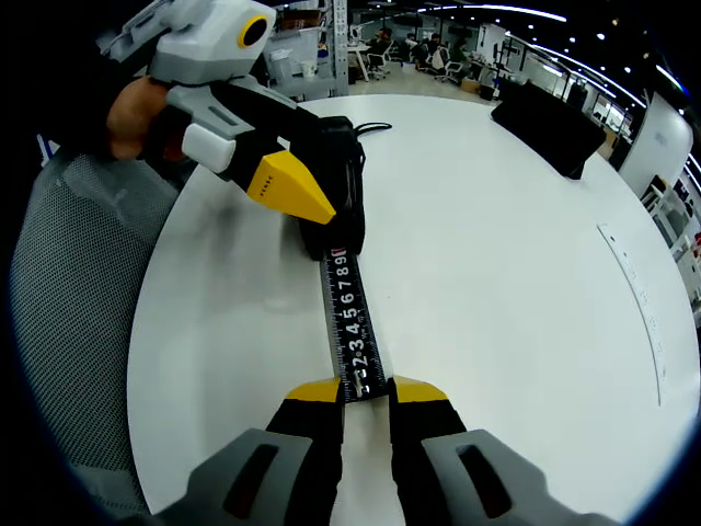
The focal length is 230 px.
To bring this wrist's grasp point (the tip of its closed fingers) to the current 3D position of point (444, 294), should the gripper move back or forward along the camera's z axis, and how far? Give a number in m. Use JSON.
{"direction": "forward", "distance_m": 0.027}

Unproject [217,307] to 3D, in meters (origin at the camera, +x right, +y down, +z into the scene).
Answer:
(-0.107, 0.028, 0.151)

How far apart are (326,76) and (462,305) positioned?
42.93 inches

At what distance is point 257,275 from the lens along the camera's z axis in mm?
165

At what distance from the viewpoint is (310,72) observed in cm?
76.0

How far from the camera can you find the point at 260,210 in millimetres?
204

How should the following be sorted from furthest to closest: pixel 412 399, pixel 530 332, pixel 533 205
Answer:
pixel 533 205, pixel 530 332, pixel 412 399

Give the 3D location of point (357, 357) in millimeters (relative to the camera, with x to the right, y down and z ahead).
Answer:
(-1, 47, 118)

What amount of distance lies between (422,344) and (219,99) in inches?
8.54

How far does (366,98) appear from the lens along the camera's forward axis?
1.299 ft

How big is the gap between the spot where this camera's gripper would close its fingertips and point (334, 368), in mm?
19

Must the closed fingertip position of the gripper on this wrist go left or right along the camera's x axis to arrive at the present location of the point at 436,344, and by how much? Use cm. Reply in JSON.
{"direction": "right", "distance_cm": 4.4}

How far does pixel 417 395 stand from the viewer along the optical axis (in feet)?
0.279

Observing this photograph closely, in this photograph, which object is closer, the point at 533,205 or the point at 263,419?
the point at 263,419

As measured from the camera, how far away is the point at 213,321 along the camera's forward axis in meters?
0.144

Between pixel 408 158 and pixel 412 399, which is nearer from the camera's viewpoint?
pixel 412 399

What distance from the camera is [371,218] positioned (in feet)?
0.629

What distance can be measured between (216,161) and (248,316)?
0.338 ft

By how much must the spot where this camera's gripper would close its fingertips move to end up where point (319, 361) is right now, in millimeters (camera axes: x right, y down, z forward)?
(-28, -7, 5)

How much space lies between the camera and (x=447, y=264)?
0.165 metres

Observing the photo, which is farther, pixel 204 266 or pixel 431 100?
pixel 431 100

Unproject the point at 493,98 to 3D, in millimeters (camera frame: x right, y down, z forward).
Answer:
(2383, -3061, 2773)

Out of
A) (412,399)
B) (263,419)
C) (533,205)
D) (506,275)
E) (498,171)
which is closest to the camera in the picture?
(412,399)

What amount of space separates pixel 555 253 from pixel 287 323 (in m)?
0.248

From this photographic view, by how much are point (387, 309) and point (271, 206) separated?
0.311 feet

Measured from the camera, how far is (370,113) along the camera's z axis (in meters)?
0.336

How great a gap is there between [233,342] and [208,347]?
23 mm
